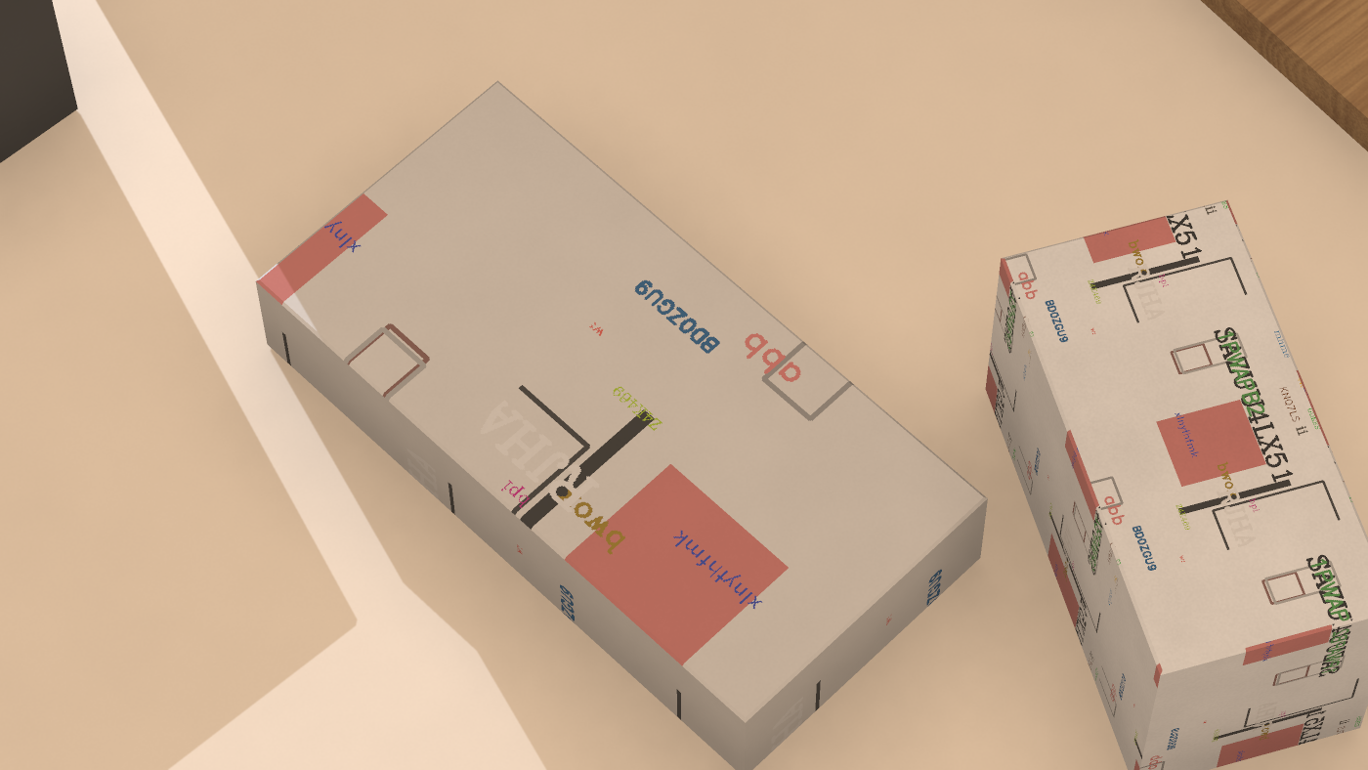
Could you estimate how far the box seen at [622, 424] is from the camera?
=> around 1133 mm
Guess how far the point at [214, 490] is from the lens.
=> around 1165 mm
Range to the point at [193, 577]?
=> around 1152 mm
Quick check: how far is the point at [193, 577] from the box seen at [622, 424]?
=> around 125 mm
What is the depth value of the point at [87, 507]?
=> around 1163 mm
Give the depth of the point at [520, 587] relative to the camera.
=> around 1150 mm
